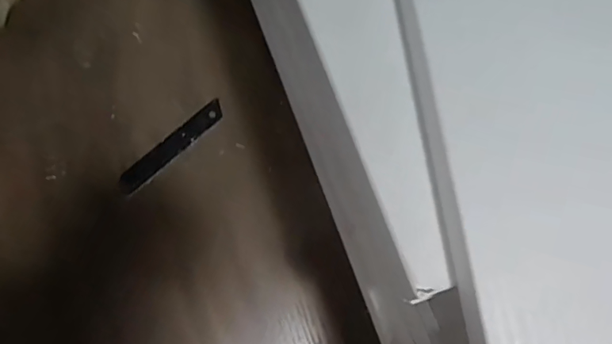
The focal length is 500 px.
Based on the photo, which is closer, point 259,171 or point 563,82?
point 259,171

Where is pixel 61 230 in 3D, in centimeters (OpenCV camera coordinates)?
(-17.4, 4.1, 35.3)

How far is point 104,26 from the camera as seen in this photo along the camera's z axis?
377 millimetres

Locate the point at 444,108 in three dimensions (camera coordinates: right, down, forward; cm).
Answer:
(20.7, -9.5, 74.2)

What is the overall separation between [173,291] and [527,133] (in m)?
0.61

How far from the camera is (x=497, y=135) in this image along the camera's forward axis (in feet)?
2.48

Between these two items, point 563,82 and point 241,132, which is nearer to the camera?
point 241,132

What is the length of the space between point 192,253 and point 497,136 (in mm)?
555

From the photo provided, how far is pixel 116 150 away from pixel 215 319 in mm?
143

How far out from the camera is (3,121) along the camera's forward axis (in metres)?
0.35

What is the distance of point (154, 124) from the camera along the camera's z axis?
0.38 m

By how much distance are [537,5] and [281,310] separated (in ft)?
2.03

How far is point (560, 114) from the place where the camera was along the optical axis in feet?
2.44

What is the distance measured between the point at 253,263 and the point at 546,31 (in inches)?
23.80

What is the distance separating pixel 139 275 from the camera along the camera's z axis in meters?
0.36

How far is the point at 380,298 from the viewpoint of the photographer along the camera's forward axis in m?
0.25

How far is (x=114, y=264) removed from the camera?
35.6 cm

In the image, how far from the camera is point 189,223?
36.9 centimetres

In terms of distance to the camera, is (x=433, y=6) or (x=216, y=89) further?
(x=433, y=6)

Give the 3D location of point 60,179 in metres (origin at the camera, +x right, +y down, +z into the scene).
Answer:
(-0.178, 0.005, 0.360)

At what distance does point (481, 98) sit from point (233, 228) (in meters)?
0.52
